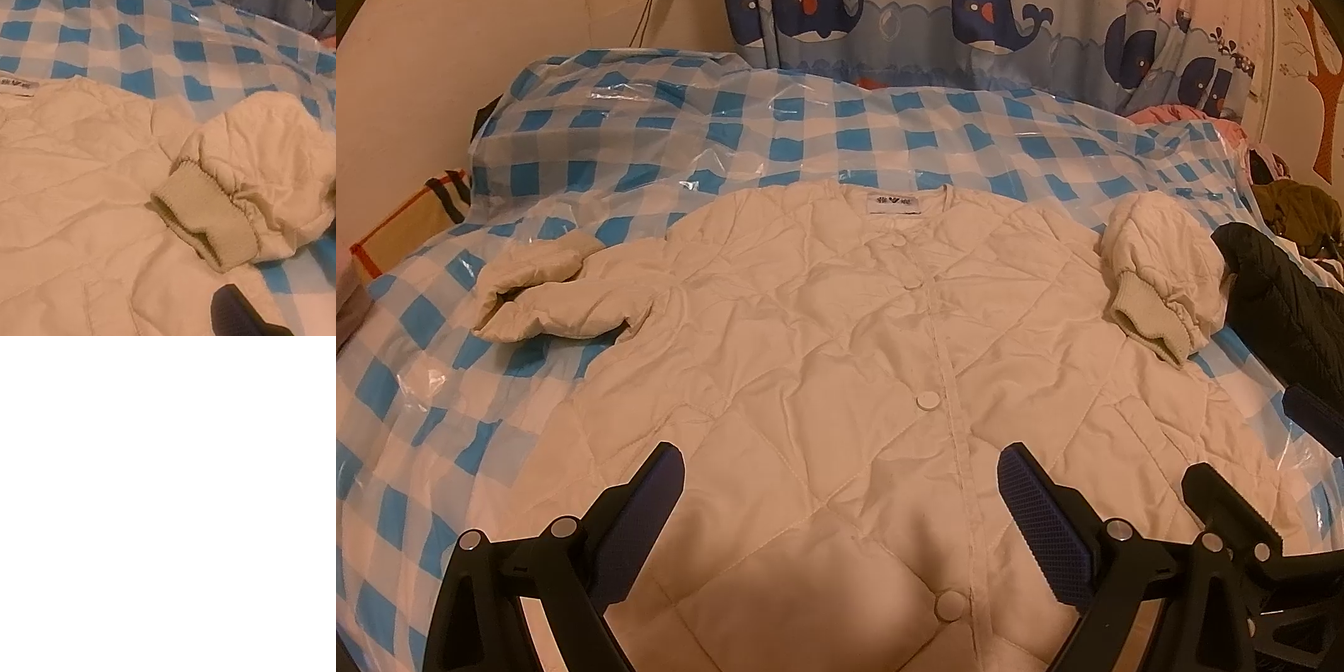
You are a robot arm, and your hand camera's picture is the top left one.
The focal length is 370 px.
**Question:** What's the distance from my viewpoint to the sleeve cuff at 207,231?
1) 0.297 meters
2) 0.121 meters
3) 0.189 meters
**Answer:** 1

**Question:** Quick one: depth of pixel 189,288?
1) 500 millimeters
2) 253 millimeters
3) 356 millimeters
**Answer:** 2

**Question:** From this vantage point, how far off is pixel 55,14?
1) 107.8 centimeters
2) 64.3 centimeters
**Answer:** 2

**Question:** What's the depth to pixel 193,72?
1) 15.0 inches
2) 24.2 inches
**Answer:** 2

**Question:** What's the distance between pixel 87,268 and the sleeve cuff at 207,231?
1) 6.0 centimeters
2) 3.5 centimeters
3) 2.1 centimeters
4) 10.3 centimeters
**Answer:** 4

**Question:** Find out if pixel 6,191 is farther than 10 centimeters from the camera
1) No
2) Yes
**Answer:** 2

